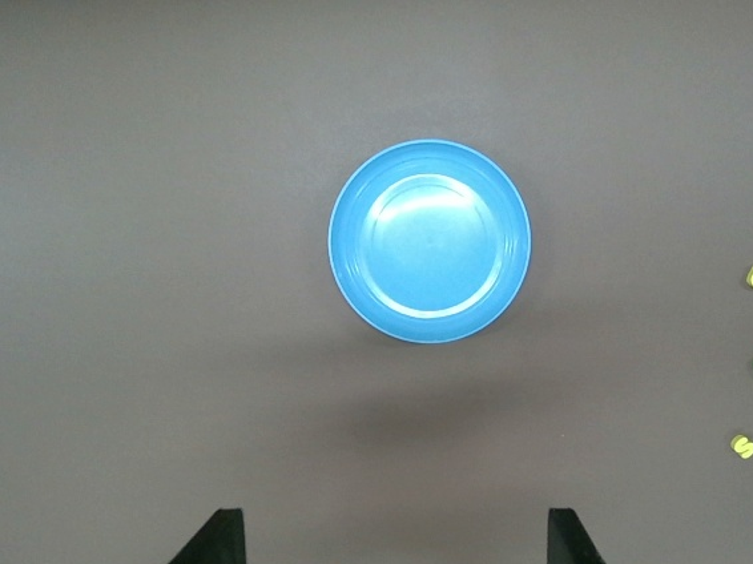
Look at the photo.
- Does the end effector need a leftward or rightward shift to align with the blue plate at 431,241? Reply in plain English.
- Horizontally, the blue plate at 431,241 is offset from the gripper to the right.
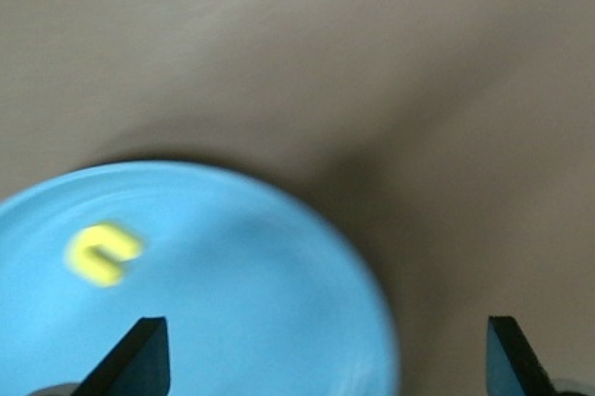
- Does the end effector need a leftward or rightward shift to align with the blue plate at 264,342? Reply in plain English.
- Horizontally, the blue plate at 264,342 is offset from the gripper to the left.
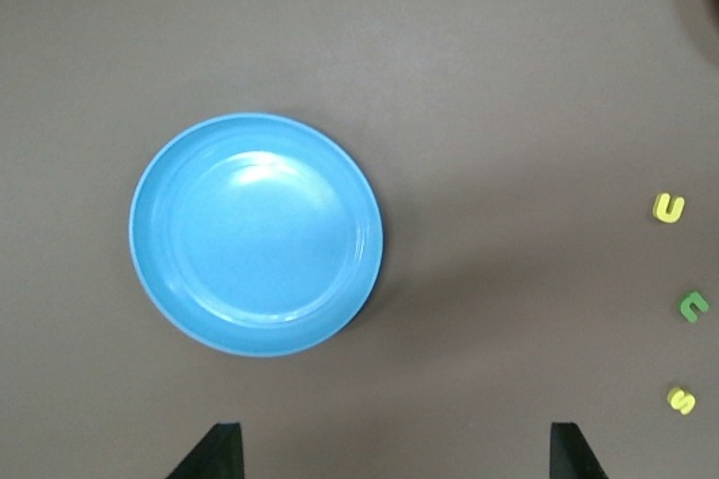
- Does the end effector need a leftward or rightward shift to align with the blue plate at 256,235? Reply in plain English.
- Horizontally, the blue plate at 256,235 is offset from the gripper to the left.
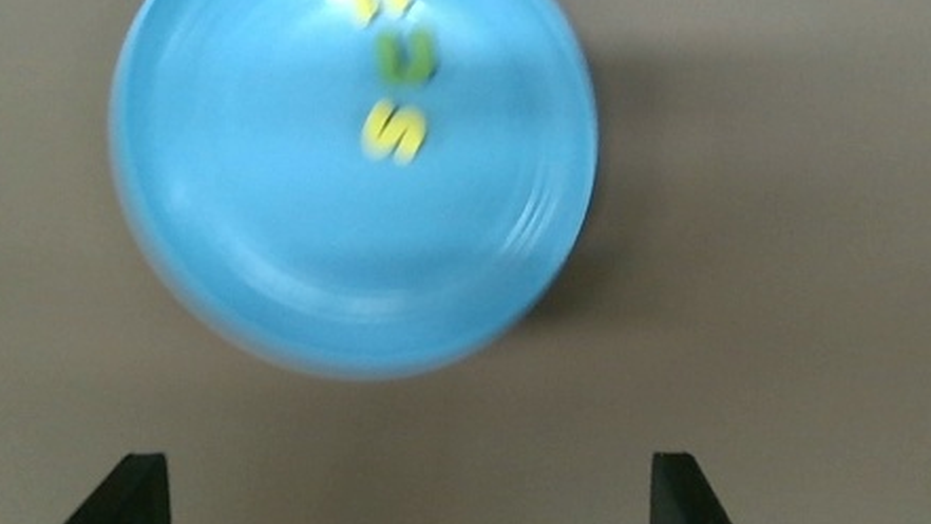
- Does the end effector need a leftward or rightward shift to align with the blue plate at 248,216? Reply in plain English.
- Horizontally, the blue plate at 248,216 is offset from the gripper to the left.
